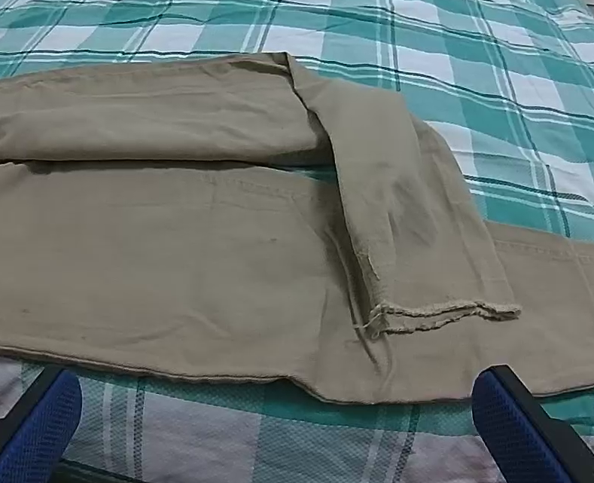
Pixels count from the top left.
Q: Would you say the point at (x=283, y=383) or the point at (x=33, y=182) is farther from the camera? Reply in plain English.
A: The point at (x=33, y=182) lies farther out.
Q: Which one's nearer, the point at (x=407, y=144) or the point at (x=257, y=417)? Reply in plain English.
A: That would be the point at (x=257, y=417).
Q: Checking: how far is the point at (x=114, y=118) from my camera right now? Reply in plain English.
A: I'd estimate 44.2cm.
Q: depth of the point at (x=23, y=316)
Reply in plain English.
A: It's about 28.8cm away.
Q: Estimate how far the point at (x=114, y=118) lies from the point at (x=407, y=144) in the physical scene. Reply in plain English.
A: I'd say 29.2cm.
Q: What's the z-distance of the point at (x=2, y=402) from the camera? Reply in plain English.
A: About 27.5cm.
